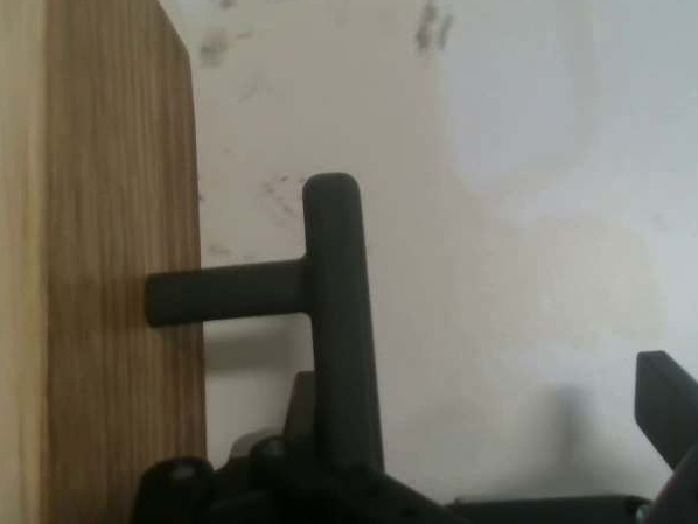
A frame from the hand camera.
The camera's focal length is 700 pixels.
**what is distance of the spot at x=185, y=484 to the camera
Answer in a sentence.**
The distance between the lens and the spot at x=185, y=484 is 116 millimeters.

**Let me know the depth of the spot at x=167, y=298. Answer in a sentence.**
The spot at x=167, y=298 sits 172 millimeters from the camera.

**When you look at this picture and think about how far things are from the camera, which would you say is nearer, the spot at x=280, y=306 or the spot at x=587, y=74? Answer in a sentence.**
Looking at the spot at x=280, y=306 and the spot at x=587, y=74, what sits nearer the lens is the spot at x=280, y=306.

